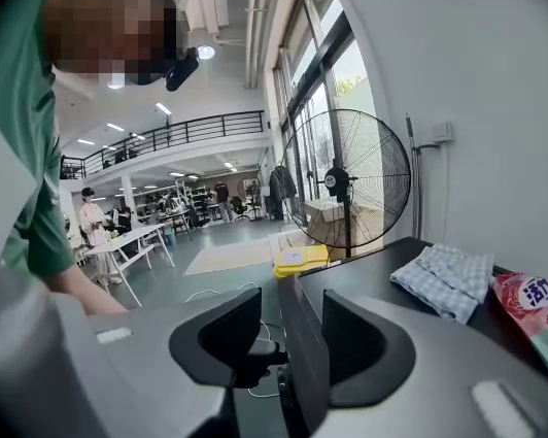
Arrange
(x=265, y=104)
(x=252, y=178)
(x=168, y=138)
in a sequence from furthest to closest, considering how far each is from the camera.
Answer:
(x=252, y=178) > (x=168, y=138) > (x=265, y=104)

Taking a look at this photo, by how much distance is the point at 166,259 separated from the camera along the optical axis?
2.775m

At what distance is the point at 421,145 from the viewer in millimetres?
463

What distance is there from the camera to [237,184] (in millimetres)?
6012

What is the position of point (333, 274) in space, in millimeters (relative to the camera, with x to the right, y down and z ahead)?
(142, 138, 353)

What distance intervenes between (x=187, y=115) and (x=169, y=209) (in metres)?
3.248

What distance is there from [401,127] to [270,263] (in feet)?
6.490

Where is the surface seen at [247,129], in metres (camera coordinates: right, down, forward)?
(-0.875, -2.815, 4.509)

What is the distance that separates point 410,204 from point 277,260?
88.6cm

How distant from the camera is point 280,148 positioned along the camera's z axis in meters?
3.895

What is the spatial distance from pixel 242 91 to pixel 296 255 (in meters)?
5.552

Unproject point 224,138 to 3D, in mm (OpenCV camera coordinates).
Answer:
(-1584, -2461, 4437)

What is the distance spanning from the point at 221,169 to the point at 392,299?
6390mm

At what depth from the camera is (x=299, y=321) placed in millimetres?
237

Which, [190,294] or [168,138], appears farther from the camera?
[168,138]

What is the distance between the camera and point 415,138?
486 mm

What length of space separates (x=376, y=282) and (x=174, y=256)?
347.8 centimetres

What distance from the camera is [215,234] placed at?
3.965m

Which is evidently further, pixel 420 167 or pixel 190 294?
pixel 190 294

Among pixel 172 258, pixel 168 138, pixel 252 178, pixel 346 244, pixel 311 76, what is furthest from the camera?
pixel 252 178

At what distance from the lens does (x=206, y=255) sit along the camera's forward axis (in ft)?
8.956

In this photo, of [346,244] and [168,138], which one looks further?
[168,138]

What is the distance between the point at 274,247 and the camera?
98.45 inches
